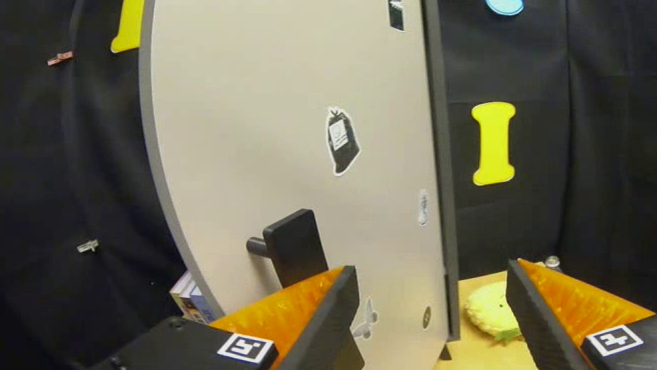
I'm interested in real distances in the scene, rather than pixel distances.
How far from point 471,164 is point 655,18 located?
0.80 meters

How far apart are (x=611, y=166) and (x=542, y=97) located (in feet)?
1.22

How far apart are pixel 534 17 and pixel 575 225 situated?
0.91 m

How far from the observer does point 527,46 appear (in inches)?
32.65

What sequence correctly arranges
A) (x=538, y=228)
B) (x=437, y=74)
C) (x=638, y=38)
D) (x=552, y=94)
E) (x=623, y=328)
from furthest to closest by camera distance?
1. (x=538, y=228)
2. (x=552, y=94)
3. (x=638, y=38)
4. (x=437, y=74)
5. (x=623, y=328)

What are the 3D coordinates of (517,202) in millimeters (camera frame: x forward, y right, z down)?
(1003, 644, 91)

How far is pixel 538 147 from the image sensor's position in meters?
0.94

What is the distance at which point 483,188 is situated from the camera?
38.72 inches

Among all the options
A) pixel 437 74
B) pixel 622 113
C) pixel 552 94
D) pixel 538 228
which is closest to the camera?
pixel 437 74

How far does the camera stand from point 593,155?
843 mm

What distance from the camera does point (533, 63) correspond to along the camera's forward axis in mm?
847

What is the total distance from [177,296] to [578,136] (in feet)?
4.33

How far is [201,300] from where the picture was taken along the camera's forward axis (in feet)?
2.09

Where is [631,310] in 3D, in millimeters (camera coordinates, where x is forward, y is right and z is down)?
(69, 95, 58)

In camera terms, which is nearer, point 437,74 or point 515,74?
point 437,74

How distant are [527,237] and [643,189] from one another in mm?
485

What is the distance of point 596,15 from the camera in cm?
66.2

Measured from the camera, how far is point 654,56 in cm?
49.8

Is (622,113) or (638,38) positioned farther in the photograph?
(622,113)

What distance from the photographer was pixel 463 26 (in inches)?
32.09

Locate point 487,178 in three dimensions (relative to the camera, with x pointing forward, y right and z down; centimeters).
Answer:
(97.3, 51.0, -1.3)

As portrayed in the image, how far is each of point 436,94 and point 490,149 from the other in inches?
26.09
